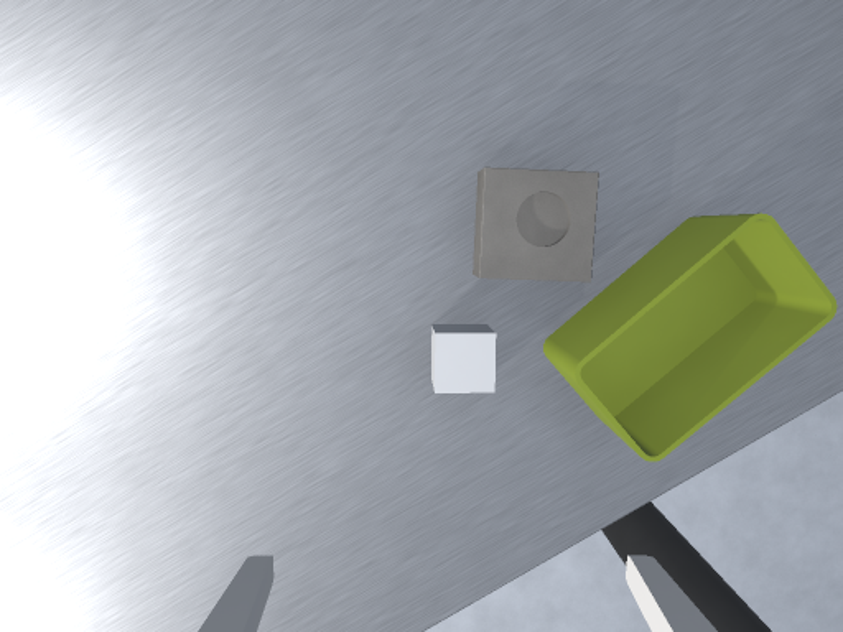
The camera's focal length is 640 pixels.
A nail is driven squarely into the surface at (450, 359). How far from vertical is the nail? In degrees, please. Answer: 0 deg
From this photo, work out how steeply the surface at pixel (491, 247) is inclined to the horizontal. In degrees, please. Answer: 0 deg
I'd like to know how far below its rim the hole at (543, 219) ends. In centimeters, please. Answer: 0.6 centimetres
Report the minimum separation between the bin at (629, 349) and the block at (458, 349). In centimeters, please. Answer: 3.6 centimetres
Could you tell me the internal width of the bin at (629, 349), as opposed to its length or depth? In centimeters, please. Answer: 6.6 centimetres
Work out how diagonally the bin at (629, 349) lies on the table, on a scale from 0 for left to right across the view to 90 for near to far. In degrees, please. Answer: 41 deg
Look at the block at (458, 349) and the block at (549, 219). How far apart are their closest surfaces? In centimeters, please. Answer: 3.2 centimetres
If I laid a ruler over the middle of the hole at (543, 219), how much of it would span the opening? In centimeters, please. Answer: 3.2 centimetres
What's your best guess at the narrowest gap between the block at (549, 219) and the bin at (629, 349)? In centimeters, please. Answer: 1.8 centimetres
